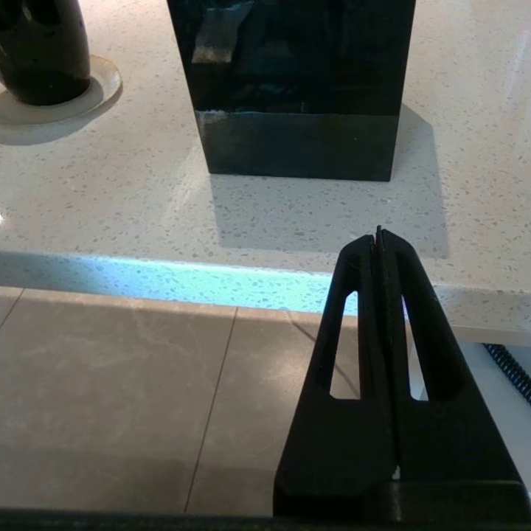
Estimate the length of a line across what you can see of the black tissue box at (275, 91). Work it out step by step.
Actual size ≈ 12.8 cm
Edge pixels: (188, 91), (403, 91)
Size in the image = 403 - 188 = 215 px
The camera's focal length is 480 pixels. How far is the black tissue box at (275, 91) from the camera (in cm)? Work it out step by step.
Distance = focal length × actual size / size in the image = 480 × 12.8 / 215 = 28.6 cm
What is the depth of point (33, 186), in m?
0.32
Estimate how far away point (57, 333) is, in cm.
113.9
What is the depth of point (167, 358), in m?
1.09
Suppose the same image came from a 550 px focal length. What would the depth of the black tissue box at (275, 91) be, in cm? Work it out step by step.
Distance = focal length × actual size / size in the image = 550 × 12.8 / 215 = 32.7 cm
